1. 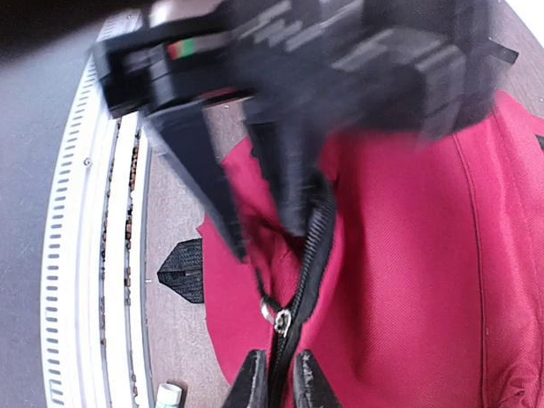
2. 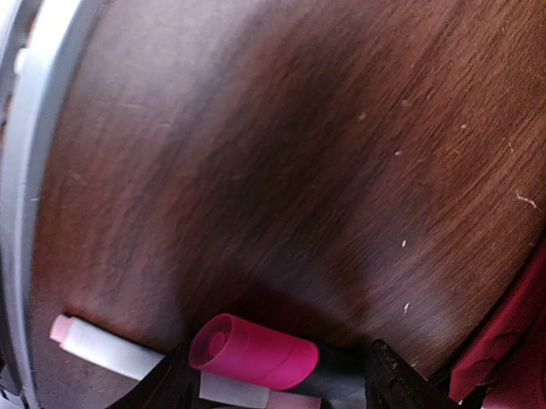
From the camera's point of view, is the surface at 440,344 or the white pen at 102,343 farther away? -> The surface at 440,344
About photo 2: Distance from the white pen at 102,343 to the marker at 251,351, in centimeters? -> 6.1cm
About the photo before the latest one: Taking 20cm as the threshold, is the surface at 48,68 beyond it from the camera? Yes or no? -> Yes
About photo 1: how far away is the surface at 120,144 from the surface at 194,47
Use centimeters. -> 26.4cm
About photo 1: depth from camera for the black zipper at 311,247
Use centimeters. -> 11.8cm
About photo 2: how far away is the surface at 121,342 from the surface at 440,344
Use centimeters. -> 14.1cm
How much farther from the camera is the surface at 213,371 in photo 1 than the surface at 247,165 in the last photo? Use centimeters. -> 16.3cm
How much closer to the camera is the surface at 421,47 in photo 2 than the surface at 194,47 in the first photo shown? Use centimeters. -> 3.6cm
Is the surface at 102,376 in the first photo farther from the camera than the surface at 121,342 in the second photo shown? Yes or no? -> Yes
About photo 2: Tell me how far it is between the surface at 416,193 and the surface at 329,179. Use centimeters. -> 2.4cm
